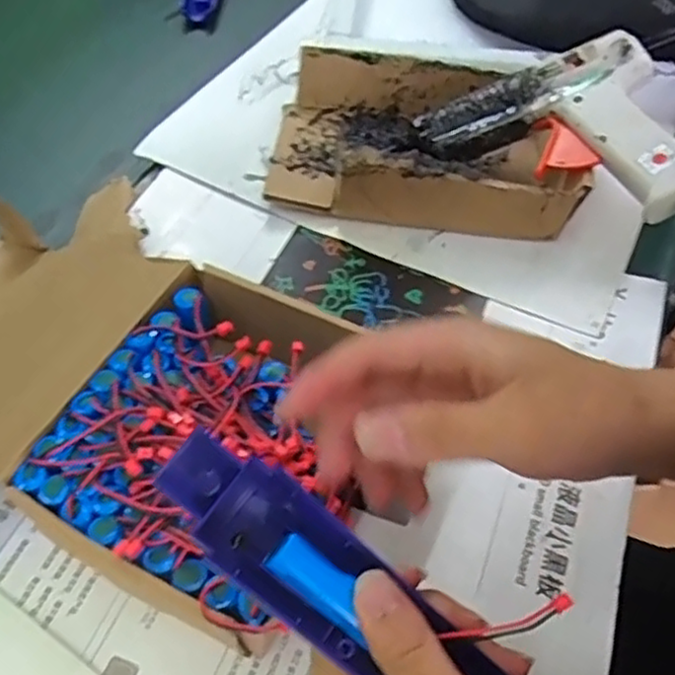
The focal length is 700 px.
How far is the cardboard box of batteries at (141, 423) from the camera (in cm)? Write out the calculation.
Endpoints: (209, 268), (212, 638)
Real size ≈ 18.8 cm
Size in the image = √((212 − 209)² + (638 − 268)²) = 370 px
Distance = focal length × real size ÷ size in the image = 700 × 18.8 ÷ 370 = 35.6 cm
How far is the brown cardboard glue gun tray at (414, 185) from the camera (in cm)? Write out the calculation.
Endpoints: (278, 133), (592, 173)
Real size ≈ 23.9 cm
Size in the image = √((592 − 278)² + (173 − 133)²) = 317 px
Distance = focal length × real size ÷ size in the image = 700 × 23.9 ÷ 317 = 52.8 cm
